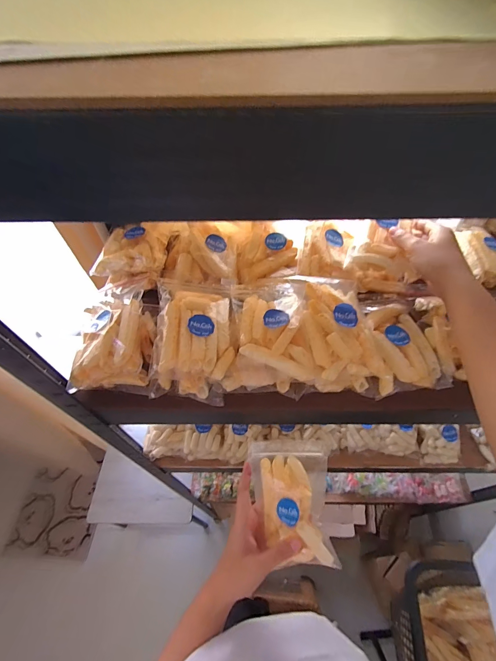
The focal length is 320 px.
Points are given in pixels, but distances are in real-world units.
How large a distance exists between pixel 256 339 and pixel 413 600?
0.820m

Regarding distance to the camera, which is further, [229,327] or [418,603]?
[418,603]

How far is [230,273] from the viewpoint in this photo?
1.419ft

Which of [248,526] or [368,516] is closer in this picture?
[248,526]

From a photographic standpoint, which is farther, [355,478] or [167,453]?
[355,478]

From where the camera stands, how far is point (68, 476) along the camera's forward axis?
6.335ft

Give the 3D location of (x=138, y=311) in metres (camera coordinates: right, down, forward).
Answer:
(-0.127, -0.022, 0.377)

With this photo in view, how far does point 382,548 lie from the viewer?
1.524 m

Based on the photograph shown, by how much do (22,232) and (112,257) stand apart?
2.357 feet

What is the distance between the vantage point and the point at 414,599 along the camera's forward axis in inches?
29.19

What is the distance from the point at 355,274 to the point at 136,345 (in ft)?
0.968

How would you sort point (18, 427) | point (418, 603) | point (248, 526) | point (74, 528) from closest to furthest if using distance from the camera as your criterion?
point (248, 526) < point (418, 603) < point (74, 528) < point (18, 427)

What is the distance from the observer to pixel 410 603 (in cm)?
74.8

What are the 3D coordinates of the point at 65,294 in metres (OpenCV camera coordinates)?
(-0.674, -0.133, 1.205)

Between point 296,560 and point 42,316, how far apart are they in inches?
45.88

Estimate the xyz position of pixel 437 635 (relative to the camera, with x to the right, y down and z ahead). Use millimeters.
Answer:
(399, 640, 673)

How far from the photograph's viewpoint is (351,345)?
34.1 centimetres

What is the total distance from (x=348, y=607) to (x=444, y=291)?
1.824 m

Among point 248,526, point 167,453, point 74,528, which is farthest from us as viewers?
point 74,528

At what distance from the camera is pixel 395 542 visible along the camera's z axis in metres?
1.543

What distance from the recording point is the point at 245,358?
0.350 metres

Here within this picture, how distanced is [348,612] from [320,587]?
15.2 centimetres

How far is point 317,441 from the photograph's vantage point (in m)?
0.598
